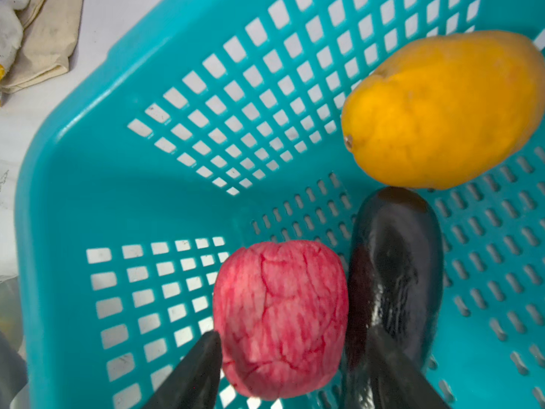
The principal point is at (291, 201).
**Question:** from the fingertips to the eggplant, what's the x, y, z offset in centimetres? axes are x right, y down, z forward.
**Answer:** 4.5, -1.7, 1.1

